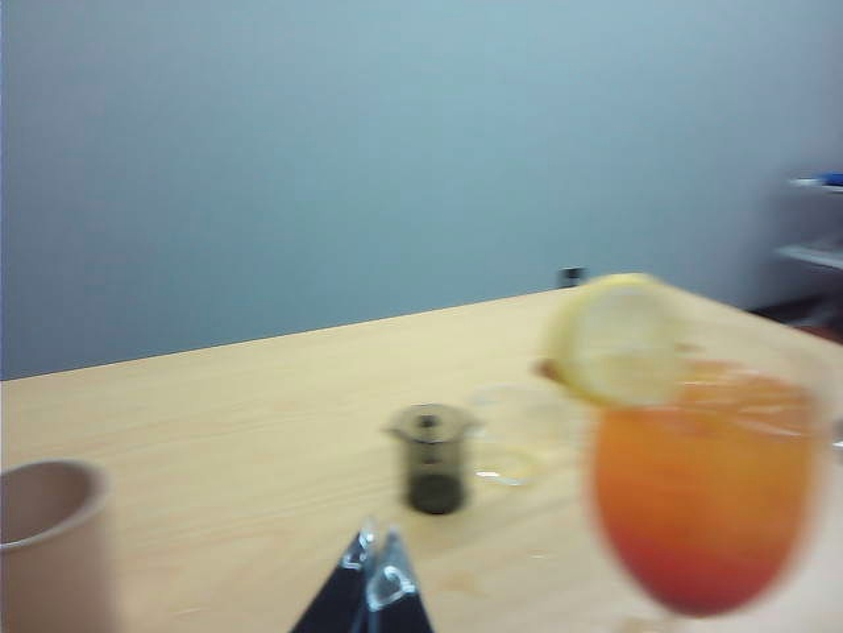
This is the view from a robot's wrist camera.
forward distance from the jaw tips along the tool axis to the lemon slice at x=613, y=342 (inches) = 4.4
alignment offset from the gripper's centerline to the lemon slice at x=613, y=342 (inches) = 2.7 to the right, then 1.1 down
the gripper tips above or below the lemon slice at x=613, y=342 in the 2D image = below
